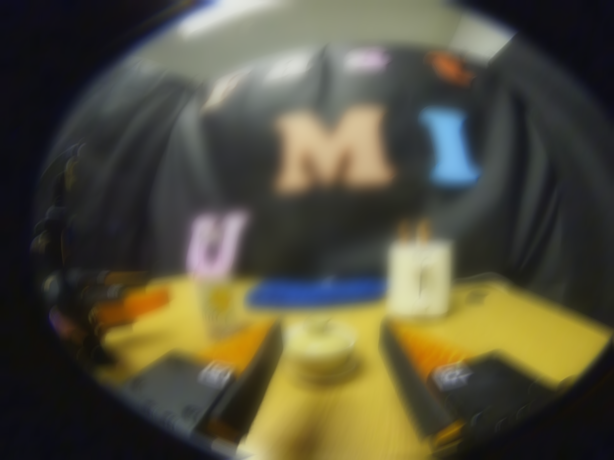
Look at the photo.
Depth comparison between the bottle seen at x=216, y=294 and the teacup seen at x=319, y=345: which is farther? the bottle
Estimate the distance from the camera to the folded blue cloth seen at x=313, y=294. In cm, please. around 49.1 cm
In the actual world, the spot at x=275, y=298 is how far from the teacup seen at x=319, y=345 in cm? around 30.6 cm
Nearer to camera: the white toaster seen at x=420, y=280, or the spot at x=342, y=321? the white toaster seen at x=420, y=280
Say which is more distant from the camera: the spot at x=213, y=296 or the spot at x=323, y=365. the spot at x=213, y=296
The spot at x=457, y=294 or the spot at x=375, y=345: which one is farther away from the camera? the spot at x=457, y=294
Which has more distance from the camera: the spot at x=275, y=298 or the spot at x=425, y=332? the spot at x=275, y=298
